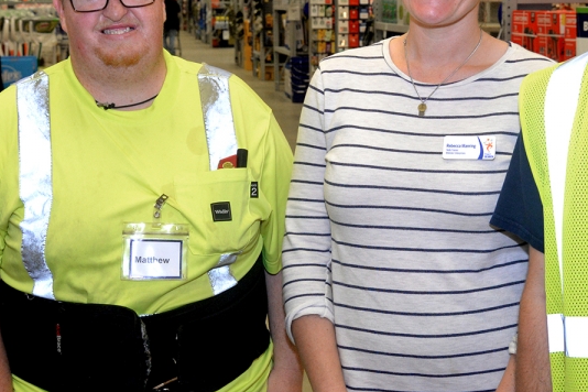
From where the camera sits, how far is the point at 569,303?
131 centimetres

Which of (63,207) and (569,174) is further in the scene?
(63,207)

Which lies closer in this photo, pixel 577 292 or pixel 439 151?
pixel 577 292

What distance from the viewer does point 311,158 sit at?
1.77 meters

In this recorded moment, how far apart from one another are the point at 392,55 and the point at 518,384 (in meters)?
0.65

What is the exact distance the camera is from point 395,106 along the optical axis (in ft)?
5.56

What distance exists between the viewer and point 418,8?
5.46 feet

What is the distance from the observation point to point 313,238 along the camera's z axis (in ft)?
5.76

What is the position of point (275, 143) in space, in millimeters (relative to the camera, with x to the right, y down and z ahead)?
(-33, -98, 1829)

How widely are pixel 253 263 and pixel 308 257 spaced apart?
105 millimetres

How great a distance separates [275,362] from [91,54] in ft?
2.17

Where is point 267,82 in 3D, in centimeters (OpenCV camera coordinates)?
(-47, -201, 1730)

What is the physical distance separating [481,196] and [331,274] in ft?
1.05

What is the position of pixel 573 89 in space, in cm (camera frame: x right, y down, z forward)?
(40, -15, 137)

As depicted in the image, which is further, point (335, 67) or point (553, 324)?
point (335, 67)

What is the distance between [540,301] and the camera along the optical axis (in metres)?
1.41

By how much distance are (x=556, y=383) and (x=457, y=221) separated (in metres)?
0.35

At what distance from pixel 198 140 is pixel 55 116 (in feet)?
0.77

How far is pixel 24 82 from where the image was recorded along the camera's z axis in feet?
5.59

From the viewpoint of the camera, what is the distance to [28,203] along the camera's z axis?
1.61m

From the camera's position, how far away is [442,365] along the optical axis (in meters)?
1.63
